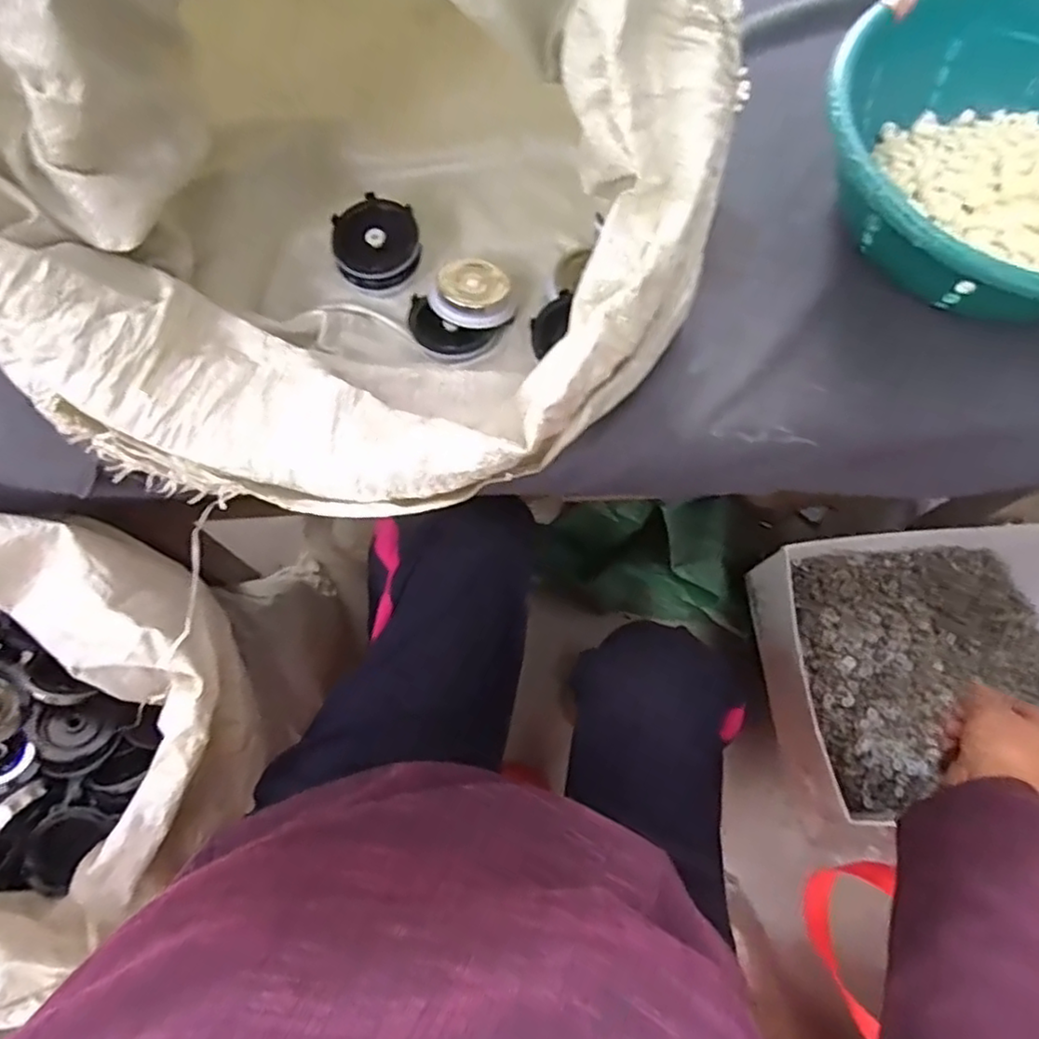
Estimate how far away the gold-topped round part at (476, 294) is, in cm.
42.0
